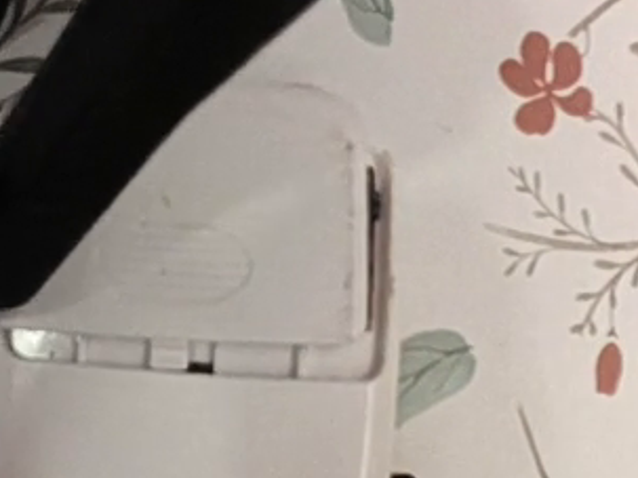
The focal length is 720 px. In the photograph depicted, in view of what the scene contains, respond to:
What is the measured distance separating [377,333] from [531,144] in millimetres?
47

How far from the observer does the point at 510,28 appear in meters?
0.12

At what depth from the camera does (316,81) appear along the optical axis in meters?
0.11

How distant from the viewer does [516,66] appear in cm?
11.9

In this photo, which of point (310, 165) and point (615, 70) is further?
point (615, 70)

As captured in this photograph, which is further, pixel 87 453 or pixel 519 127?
pixel 519 127

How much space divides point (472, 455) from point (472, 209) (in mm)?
39

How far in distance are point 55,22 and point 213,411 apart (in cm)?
6.8

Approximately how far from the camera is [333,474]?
0.288ft

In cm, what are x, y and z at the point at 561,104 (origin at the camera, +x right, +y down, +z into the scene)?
(4.3, -2.2, 11.9)

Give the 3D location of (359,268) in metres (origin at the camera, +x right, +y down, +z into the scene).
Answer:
(0.005, 0.004, 0.092)

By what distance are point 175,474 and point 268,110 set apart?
0.05 m

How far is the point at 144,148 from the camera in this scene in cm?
5.8

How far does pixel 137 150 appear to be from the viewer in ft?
0.19

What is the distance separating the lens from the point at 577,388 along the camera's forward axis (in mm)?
113

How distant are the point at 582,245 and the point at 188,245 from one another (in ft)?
0.22

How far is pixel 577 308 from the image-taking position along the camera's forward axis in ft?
0.38

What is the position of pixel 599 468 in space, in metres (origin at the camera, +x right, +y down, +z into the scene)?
(0.048, 0.039, 0.112)

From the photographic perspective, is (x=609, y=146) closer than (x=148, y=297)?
No

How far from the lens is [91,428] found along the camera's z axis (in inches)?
3.30
